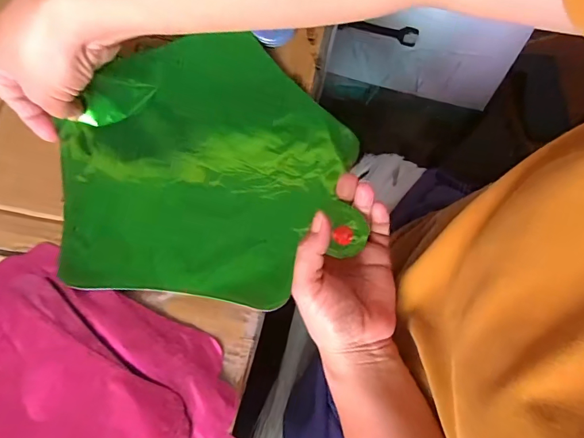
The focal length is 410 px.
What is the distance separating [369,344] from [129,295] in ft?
0.590

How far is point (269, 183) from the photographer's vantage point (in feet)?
1.077

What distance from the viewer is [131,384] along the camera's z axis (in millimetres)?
284

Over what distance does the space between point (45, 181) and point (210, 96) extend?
14.6 centimetres

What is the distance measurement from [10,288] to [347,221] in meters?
0.251

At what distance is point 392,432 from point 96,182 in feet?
0.939

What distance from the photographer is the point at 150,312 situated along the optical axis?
0.306 m

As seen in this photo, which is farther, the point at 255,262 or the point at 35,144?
the point at 35,144

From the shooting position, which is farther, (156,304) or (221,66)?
(221,66)

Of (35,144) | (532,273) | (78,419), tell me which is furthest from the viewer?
(35,144)

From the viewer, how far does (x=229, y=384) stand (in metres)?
0.289

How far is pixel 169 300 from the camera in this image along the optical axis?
30.9 centimetres

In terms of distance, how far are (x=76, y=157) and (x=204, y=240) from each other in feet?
0.407

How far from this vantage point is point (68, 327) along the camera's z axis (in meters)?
0.296

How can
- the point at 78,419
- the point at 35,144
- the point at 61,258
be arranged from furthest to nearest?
the point at 35,144 > the point at 61,258 > the point at 78,419

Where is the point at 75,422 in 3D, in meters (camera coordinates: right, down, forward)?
(-0.141, 0.133, 0.275)

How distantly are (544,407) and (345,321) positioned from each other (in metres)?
0.139

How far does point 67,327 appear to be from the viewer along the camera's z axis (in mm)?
296

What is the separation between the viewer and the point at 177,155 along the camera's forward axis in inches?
13.31

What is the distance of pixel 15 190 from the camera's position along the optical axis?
0.336m

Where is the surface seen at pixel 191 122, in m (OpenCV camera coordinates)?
(-0.082, -0.079, 0.343)

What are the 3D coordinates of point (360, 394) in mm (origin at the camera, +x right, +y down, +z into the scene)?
(48, 121, 277)

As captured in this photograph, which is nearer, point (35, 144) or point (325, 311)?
point (325, 311)
